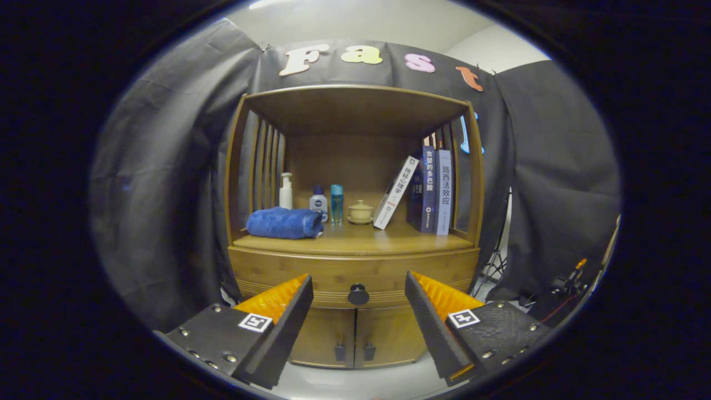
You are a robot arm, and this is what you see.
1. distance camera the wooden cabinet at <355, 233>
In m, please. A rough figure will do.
around 0.47 m
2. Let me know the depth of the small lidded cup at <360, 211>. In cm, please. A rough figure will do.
around 58 cm
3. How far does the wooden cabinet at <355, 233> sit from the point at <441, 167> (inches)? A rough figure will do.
around 12 in
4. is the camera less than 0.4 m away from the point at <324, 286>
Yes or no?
yes
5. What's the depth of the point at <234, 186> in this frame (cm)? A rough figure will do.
around 32 cm
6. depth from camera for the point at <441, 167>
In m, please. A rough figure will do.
around 0.43 m
